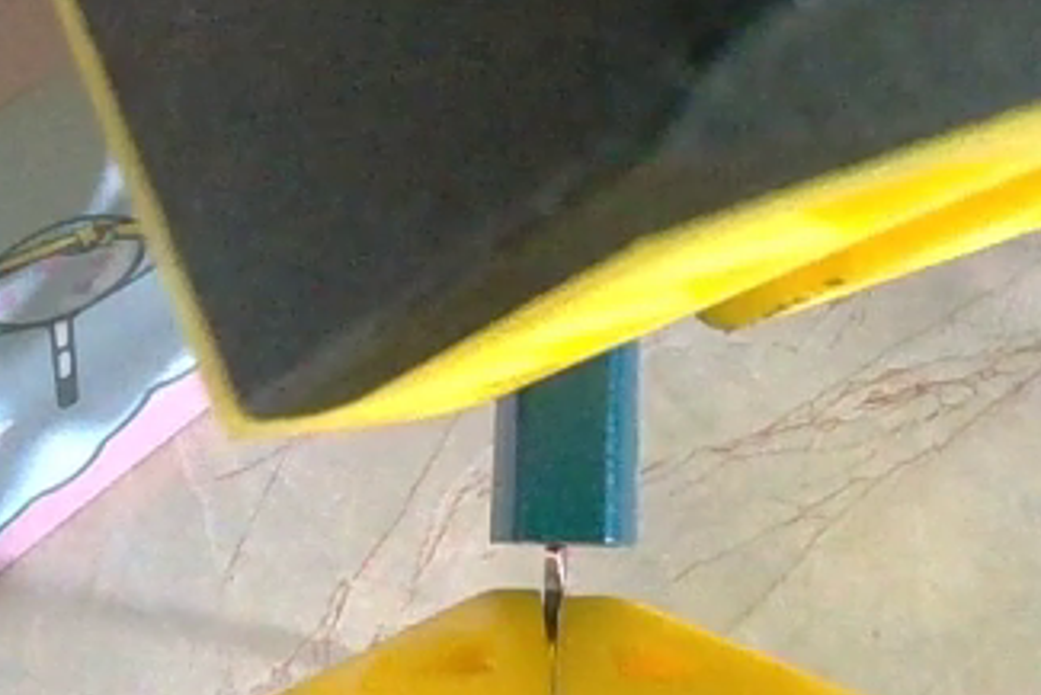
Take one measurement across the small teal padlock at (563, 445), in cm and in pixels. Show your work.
Actual size ≈ 1.1 cm
Endpoints: (494, 445), (639, 445)
Apparent size = 639 − 494 = 145 px
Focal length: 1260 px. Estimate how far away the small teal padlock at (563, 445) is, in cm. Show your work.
Depth = focal length × actual size ÷ apparent size = 1260 × 1.1 ÷ 145 = 9.6 cm
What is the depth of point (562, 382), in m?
0.096
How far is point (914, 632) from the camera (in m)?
0.121
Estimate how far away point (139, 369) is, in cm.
13.1
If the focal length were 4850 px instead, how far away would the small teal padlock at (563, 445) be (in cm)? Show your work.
Depth = focal length × actual size ÷ apparent size = 4850 × 1.1 ÷ 145 = 36.8 cm
